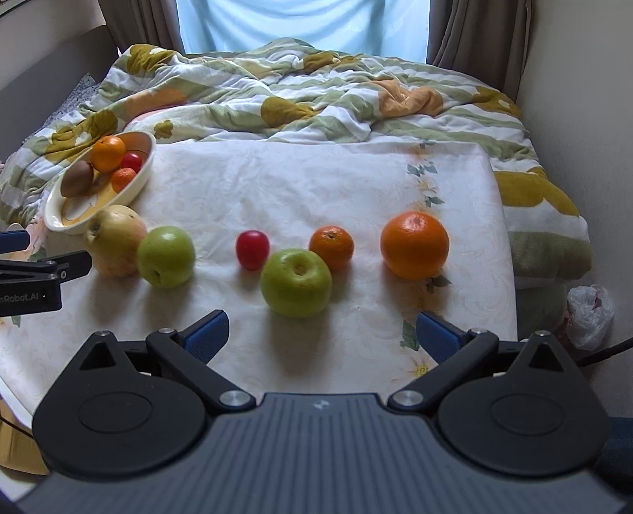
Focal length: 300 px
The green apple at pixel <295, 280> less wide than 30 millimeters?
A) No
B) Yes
A)
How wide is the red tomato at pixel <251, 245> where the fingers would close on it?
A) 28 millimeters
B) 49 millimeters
A)
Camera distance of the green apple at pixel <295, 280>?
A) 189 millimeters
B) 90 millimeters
A)
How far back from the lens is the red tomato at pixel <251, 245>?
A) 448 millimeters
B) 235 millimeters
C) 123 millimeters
B)
